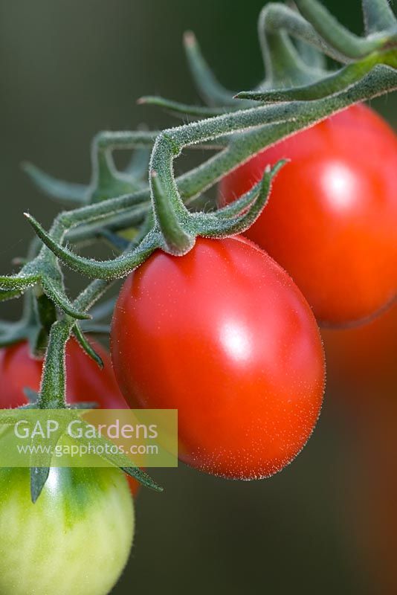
Am I right that the ripe red tomato at (221,355) is wider than 4 centimeters? No
